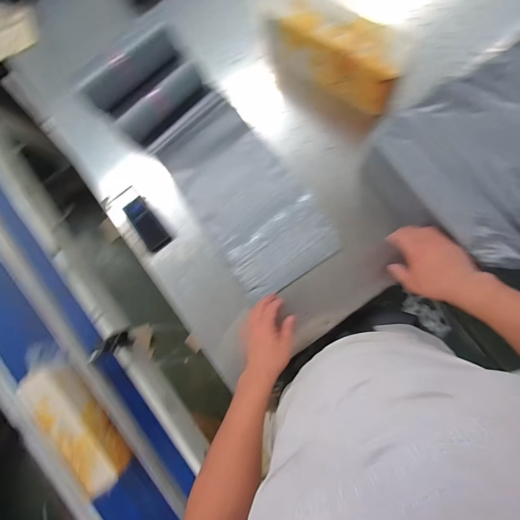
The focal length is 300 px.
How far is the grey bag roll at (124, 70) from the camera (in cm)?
64.5
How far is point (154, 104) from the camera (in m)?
0.677
